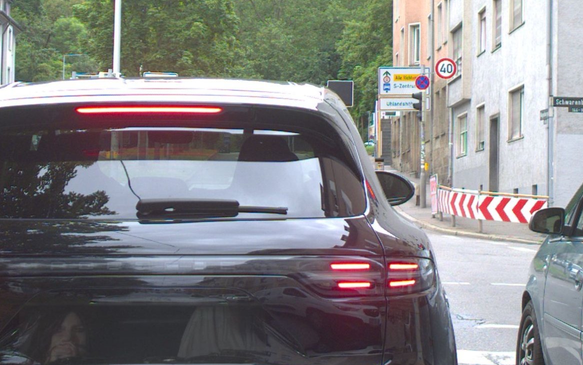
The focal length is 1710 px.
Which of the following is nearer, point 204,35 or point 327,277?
point 327,277

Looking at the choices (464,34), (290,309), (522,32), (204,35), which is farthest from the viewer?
(204,35)

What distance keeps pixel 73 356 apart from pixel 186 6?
59652 millimetres

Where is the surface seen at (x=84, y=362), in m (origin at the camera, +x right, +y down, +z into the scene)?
(-0.58, 0.50, 4.84)

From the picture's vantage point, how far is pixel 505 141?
45997mm

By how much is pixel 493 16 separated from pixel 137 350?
4484 cm

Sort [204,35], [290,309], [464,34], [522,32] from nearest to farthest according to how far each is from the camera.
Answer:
[290,309]
[522,32]
[464,34]
[204,35]

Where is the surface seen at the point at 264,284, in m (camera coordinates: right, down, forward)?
(-0.08, 0.29, 4.92)

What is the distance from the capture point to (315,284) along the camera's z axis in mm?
4935

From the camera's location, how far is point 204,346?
492cm

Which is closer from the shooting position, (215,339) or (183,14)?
(215,339)

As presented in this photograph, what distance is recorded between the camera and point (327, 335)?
16.2 ft

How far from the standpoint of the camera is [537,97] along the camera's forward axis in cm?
4166

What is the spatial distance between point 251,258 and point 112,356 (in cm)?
49

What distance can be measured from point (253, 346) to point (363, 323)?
1.20 feet

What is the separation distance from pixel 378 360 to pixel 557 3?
34.2m

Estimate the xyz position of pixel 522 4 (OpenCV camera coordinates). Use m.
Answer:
(5.87, -4.48, 43.72)

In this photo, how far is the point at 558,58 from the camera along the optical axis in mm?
38129

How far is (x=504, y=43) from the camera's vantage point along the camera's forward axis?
152 feet

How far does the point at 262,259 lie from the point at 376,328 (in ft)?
1.29

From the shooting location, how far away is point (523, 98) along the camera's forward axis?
4323 centimetres

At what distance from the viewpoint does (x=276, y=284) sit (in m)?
4.94

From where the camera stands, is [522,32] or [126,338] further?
[522,32]
